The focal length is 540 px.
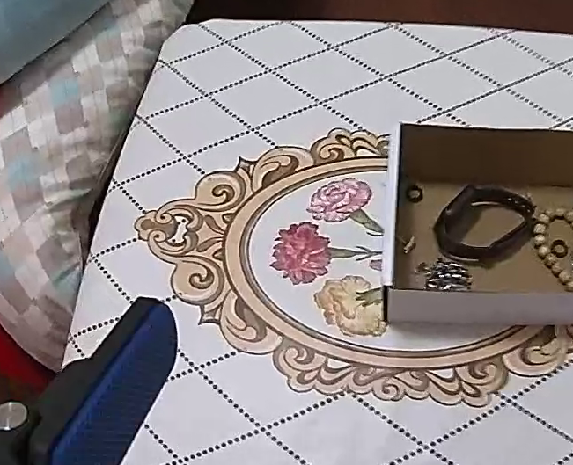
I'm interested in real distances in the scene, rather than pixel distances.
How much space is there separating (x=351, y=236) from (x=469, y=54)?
211 millimetres

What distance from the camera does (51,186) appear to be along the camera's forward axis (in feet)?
1.469

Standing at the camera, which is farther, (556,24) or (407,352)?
(556,24)

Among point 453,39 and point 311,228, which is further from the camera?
point 453,39

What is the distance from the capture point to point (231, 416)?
0.349 metres

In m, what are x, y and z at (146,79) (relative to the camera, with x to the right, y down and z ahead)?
(-0.150, -0.153, 0.535)

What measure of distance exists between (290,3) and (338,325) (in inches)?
38.01

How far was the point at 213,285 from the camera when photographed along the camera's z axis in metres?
0.391

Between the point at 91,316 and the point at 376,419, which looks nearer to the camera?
the point at 376,419

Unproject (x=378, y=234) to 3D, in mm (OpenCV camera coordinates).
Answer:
(67, 2, 390)

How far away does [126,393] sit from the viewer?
0.097 metres

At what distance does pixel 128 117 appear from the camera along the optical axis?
51.8 centimetres

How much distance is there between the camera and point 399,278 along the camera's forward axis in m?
0.370

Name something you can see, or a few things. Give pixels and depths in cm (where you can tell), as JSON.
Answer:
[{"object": "black band", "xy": [478, 222]}, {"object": "small open cardboard box", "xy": [520, 305], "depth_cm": 29.9}]

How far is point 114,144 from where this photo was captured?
50.6cm

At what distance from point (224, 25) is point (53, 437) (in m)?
0.494

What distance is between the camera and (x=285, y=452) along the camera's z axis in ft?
1.091

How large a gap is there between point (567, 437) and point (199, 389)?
0.806 feet
